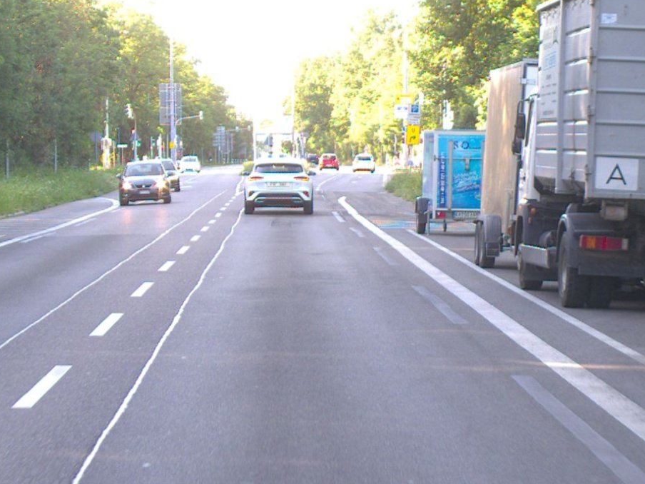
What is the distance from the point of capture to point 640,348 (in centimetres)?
1973

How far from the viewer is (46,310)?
24.3 m

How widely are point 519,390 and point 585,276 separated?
9639mm

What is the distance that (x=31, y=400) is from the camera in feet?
49.8

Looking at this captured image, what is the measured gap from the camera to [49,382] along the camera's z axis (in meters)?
16.2

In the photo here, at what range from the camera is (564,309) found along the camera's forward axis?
80.3 feet

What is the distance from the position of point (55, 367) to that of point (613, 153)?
24.5 feet

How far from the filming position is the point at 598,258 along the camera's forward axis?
78.1ft

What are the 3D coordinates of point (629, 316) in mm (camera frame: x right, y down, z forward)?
(2977, 717, 23713)

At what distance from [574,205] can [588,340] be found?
7827mm

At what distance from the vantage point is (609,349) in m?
19.5

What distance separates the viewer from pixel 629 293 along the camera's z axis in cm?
2466

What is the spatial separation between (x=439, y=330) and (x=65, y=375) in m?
4.98

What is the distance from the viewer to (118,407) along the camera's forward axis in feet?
48.3

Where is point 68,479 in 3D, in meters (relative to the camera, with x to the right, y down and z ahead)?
(-1.19, 1.10, 11.47)

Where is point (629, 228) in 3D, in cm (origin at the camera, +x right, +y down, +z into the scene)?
(310, -14, 2473)
